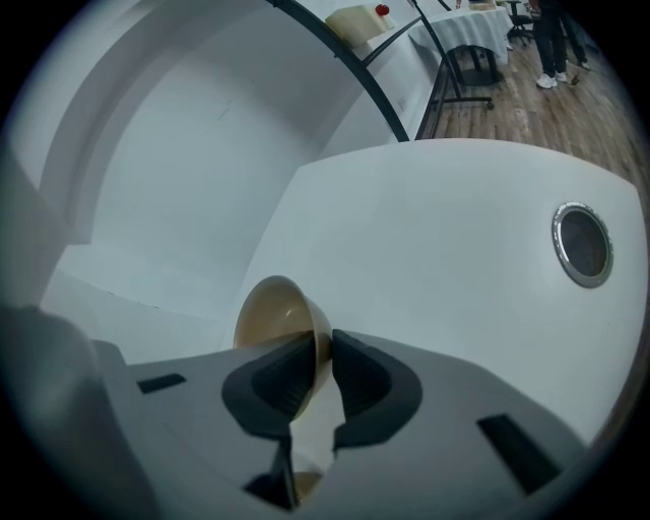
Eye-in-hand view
point (427, 208) depth: 131 millimeters
point (225, 261) depth estimate: 529 millimeters
Distance (point (237, 179), point (449, 339)): 631 millimeters
extra depth of point (193, 241) over point (378, 210): 262 millimeters
depth to point (449, 339): 88 millimeters
point (237, 179) distance to camera: 453 millimeters
